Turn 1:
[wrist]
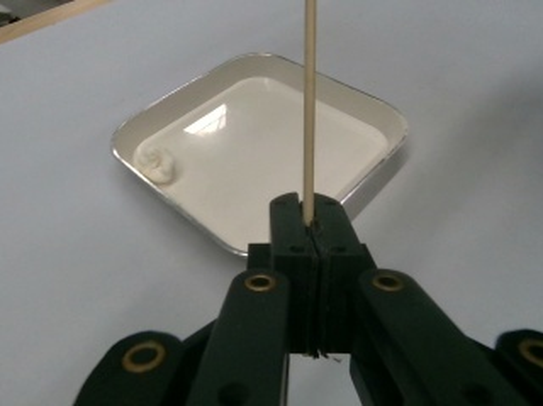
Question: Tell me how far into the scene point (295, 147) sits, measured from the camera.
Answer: 25 cm

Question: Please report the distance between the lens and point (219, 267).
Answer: 19 cm

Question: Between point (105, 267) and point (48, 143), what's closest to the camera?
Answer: point (105, 267)

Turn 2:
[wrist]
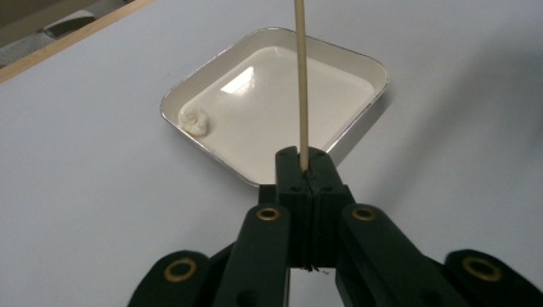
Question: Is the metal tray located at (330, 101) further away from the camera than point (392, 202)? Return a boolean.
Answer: true

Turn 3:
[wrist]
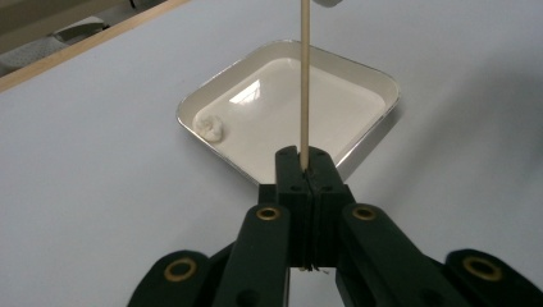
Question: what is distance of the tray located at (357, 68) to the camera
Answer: 25 cm

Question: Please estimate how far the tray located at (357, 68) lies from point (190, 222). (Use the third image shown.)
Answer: 19 cm

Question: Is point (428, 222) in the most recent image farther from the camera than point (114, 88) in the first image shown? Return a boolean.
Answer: false

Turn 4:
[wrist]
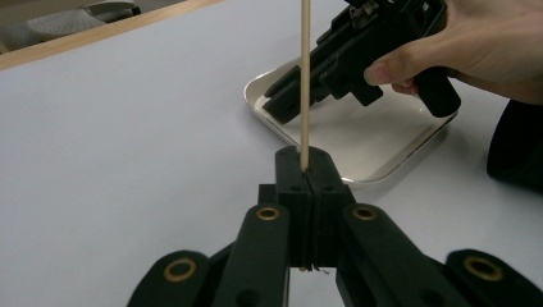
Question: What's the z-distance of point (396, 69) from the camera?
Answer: 17 cm

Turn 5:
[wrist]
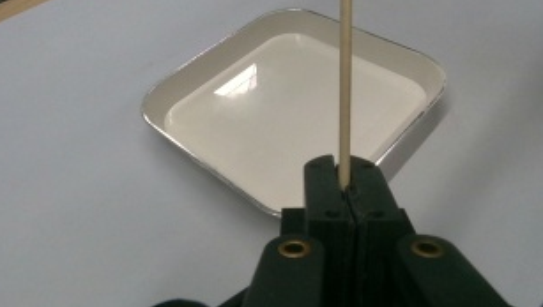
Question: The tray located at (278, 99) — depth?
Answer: 26 cm

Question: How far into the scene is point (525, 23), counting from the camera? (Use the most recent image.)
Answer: 29 cm

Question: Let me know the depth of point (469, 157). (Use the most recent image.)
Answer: 21 cm

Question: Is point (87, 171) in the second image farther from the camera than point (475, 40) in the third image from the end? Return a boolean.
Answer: false

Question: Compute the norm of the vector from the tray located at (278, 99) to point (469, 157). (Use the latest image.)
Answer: 12 cm

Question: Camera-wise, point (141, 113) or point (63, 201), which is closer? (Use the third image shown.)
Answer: point (63, 201)

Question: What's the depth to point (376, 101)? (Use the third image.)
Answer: 24 cm

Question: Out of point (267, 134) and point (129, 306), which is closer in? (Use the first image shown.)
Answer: point (129, 306)

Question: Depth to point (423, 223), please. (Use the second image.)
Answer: 16 cm

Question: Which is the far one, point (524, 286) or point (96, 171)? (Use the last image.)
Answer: point (96, 171)

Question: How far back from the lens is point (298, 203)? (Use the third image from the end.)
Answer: 8 cm

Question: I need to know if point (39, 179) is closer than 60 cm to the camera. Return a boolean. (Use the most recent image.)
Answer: true

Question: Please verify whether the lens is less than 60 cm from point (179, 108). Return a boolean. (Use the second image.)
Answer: true

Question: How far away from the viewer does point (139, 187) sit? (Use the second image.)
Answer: 21 cm

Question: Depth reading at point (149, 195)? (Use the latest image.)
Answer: 22 cm

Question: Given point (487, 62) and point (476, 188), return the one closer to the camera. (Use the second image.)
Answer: point (476, 188)

